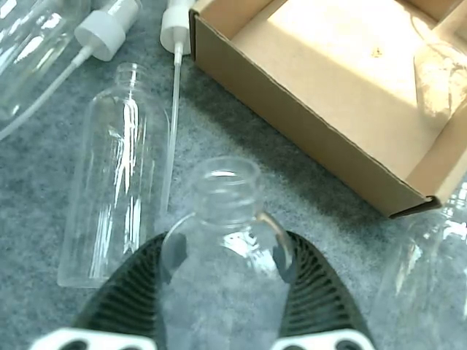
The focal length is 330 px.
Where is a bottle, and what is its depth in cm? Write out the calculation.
Pixel: (122, 160)
Edges: (75, 171), (162, 185)
Apparent span = sqrt((162 - 75)^2 + (185 - 171)^2) = 88 px
Actual span: about 4.7 cm
Depth = focal length * actual span / apparent span = 330 * 4.7 / 88 = 17.6 cm
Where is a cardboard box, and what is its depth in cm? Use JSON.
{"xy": [323, 68], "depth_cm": 21.3}
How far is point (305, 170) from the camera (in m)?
0.19
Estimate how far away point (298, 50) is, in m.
0.21
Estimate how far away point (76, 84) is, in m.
0.19
